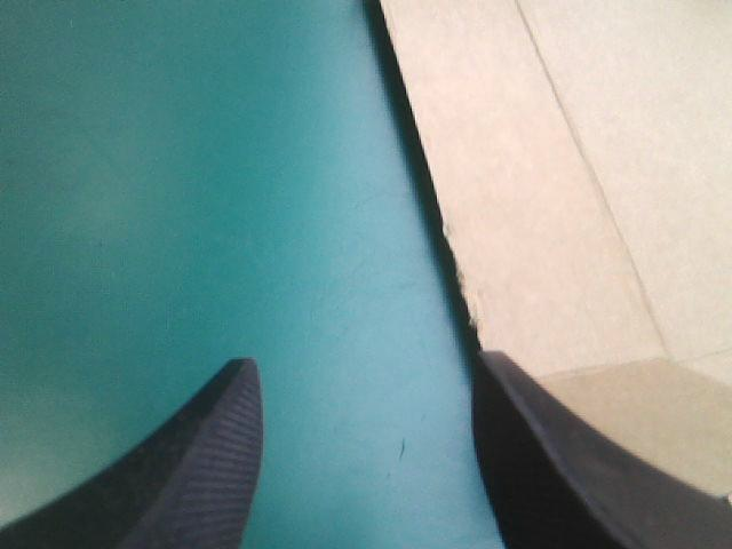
Point (309, 320) and point (361, 442): distance in centimeters? Just the number.
Answer:
5.8
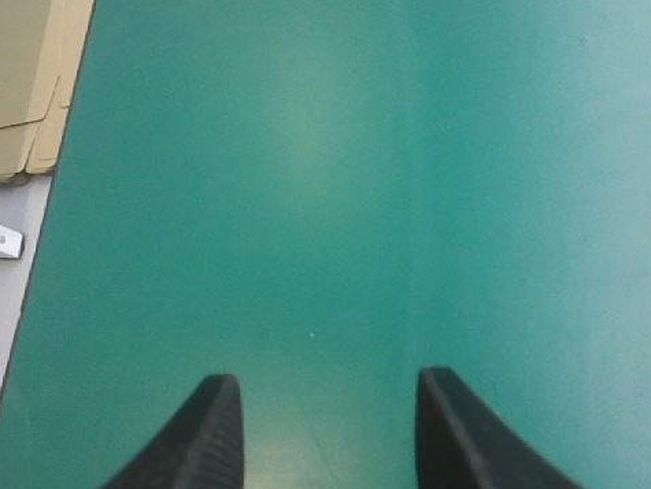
Point (437, 11) and point (617, 125): distance in centimeters? Just the number.
Answer:
9.7
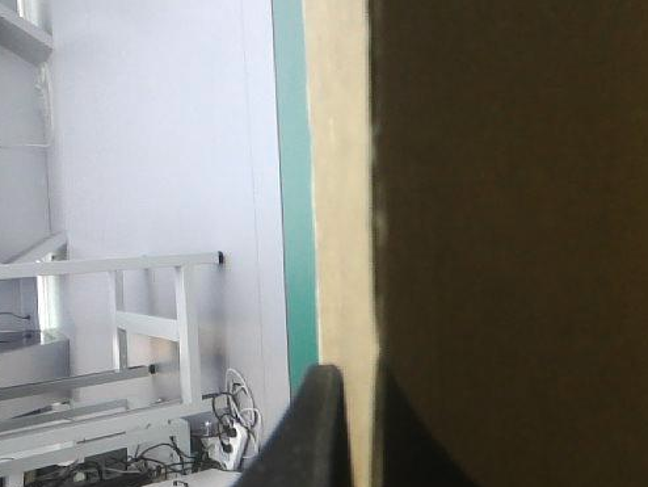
Point (13, 179) and point (253, 51): distance in centimeters? Just the number.
Answer:
273.5
